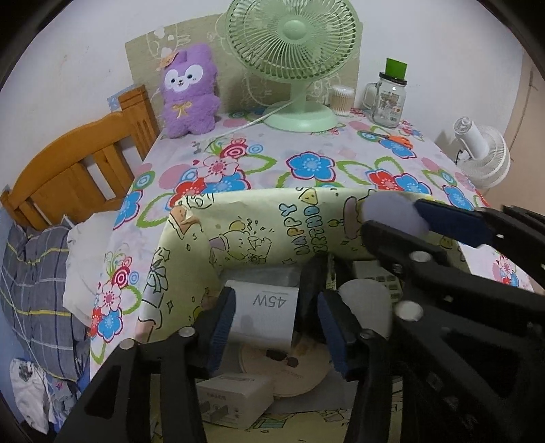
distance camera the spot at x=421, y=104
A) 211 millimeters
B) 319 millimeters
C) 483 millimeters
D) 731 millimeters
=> C) 483 millimeters
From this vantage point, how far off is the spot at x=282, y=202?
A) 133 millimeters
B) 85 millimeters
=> A) 133 millimeters
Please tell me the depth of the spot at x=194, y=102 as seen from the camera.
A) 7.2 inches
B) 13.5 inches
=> B) 13.5 inches
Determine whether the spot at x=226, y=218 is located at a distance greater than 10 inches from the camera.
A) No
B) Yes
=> A) No
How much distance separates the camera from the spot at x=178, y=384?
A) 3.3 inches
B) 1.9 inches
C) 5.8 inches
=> B) 1.9 inches
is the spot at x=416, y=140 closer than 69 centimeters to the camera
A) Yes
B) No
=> A) Yes
